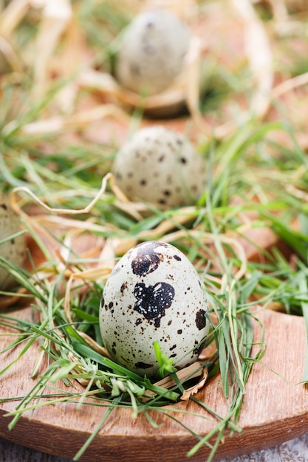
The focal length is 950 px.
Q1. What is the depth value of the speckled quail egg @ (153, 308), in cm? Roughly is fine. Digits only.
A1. 22

